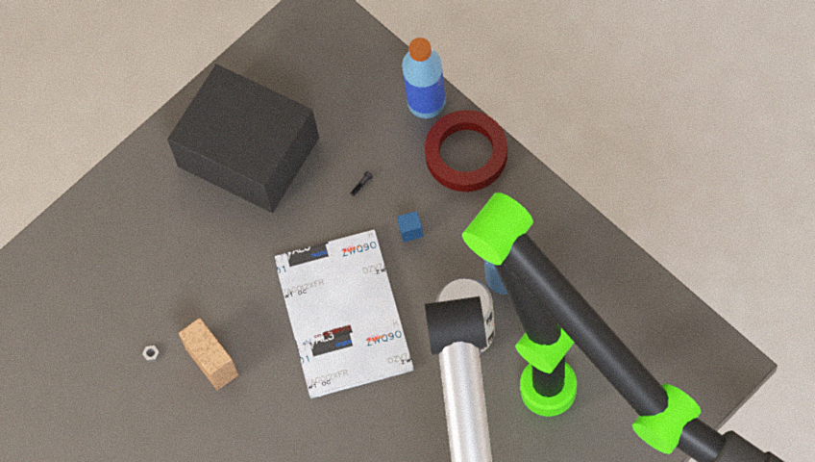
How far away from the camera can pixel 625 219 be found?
3881mm

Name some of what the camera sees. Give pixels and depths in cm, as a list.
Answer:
- book (343,314): 287.0 cm
- box (244,138): 289.7 cm

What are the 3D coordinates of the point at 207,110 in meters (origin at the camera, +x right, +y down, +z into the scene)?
(-0.275, -0.166, 2.918)

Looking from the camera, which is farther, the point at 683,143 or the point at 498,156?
the point at 683,143

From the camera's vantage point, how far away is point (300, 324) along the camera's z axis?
2868 mm

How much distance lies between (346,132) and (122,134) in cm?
112.1

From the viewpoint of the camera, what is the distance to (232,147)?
2893 millimetres

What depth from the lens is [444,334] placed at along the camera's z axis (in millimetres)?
2117

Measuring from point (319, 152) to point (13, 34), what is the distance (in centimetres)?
133.0

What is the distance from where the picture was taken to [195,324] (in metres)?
2.821

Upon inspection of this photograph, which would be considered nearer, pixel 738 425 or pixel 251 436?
pixel 251 436

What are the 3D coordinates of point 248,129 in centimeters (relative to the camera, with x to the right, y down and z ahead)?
(-21.7, -13.9, 290.2)

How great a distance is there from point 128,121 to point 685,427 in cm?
181.0

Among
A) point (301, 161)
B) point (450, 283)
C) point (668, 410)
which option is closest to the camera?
point (668, 410)

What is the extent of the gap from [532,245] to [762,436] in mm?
1403

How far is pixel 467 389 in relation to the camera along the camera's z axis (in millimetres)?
2119

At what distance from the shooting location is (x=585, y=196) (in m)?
3.904

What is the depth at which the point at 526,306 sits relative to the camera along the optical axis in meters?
2.535
